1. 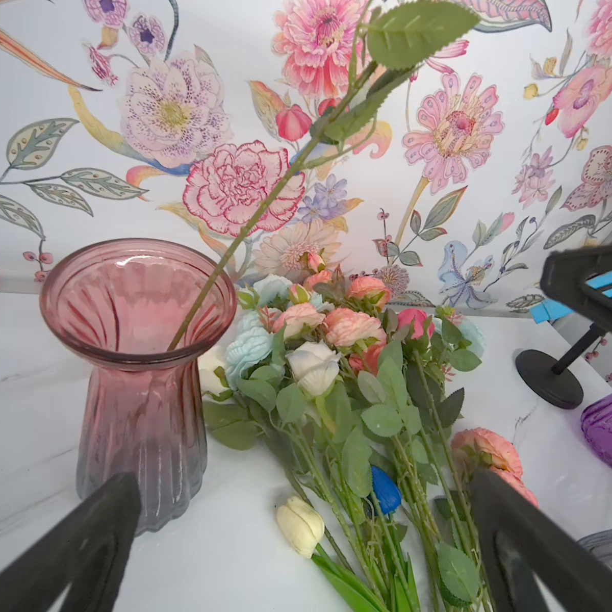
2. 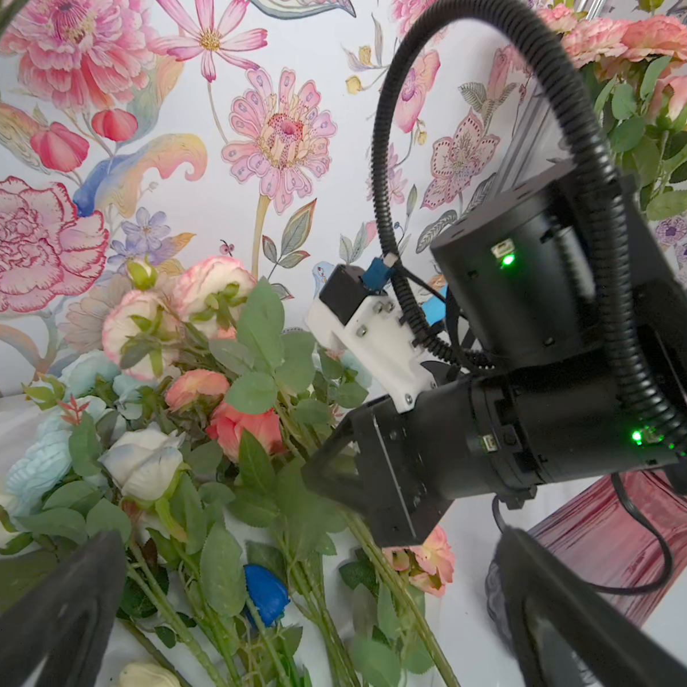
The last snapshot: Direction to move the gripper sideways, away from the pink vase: left.
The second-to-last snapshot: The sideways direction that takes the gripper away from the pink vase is right.
